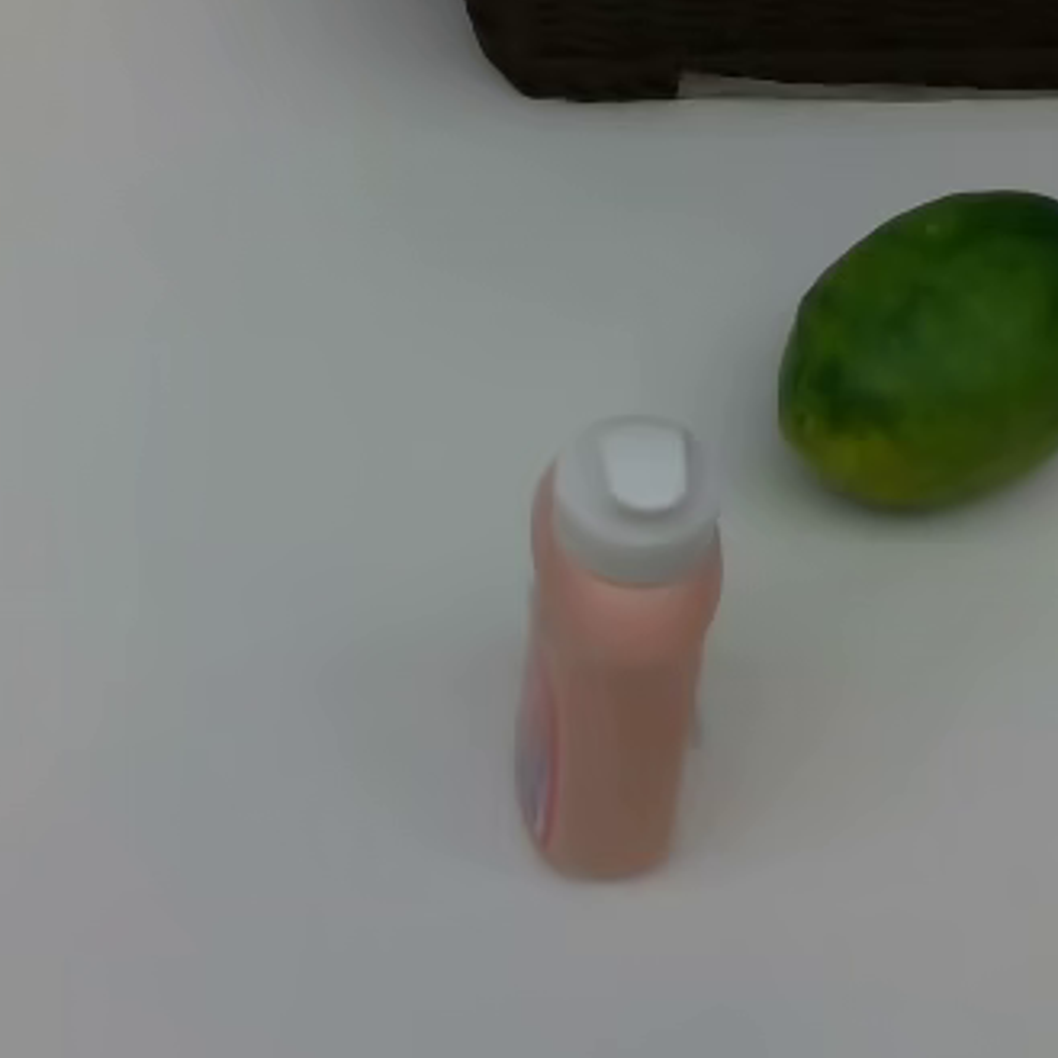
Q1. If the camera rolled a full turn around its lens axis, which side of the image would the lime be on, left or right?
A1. right

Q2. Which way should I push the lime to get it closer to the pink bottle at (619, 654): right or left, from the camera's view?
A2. left

